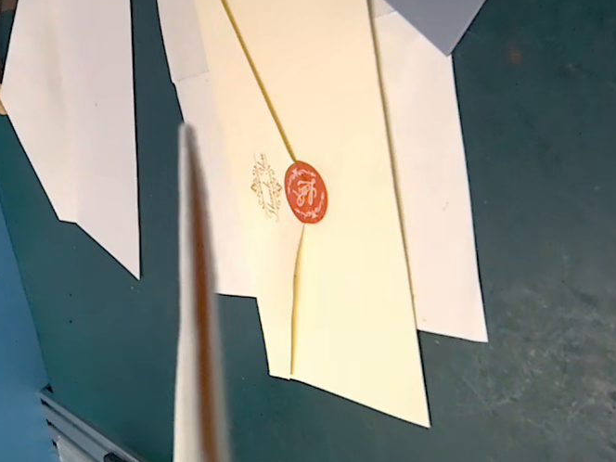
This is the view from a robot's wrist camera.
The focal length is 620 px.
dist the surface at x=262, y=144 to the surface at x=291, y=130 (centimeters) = 2.4
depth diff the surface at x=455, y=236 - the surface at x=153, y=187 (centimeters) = -16.0
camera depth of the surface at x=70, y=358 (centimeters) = 66.0
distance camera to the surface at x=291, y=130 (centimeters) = 31.6
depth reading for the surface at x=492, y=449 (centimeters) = 28.4
